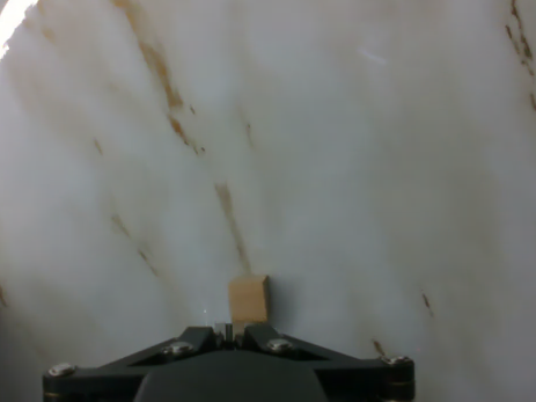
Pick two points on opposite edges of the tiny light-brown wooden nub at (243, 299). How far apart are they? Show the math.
True size ≈ 2.0 cm
Opposite edges: (229, 299), (268, 299)
Size in the image = 268 - 229 = 39 px
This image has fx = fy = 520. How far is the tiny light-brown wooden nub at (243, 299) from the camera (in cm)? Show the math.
Depth = focal length × true size / size in the image = 520 × 2.0 / 39 = 26.7 cm
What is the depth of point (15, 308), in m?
0.306
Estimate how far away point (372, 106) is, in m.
0.271
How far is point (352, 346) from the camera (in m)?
0.274
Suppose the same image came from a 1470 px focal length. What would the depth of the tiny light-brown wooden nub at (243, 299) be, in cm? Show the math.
Depth = focal length × true size / size in the image = 1470 × 2.0 / 39 = 75.4 cm
